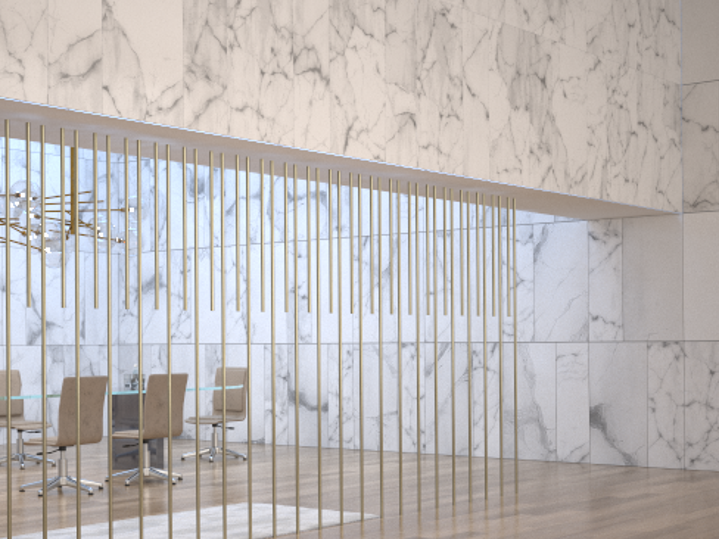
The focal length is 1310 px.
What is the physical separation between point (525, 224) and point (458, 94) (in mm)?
4464

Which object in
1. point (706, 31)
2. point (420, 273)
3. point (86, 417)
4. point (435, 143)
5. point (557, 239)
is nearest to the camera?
point (435, 143)

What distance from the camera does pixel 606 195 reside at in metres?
11.8

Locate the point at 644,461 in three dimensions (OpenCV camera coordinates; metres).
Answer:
(2.82, 1.92, 13.21)

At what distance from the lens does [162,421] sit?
38.1 ft

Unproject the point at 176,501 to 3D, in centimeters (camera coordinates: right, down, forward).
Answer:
(-146, 185, 1029)

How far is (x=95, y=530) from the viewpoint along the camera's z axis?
8.53 m

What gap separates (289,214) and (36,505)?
22.2 ft

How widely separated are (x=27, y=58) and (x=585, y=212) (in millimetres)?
7440

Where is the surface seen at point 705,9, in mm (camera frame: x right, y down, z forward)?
(3308, -2494, 13062)

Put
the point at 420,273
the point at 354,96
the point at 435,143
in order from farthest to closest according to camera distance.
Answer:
the point at 420,273 → the point at 435,143 → the point at 354,96

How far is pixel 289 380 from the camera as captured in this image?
15.9 meters

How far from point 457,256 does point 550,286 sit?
1.19m

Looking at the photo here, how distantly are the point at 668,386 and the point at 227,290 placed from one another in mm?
5930

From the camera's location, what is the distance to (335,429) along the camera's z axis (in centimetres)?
1550

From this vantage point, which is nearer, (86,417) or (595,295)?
(86,417)

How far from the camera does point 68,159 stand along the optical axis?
17.2 m

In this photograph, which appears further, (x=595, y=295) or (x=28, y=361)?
(x=28, y=361)

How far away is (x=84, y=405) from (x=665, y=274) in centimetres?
590

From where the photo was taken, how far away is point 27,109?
6.78 m

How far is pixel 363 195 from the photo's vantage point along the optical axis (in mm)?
15390

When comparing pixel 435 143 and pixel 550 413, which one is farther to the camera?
pixel 550 413

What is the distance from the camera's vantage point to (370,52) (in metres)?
8.97
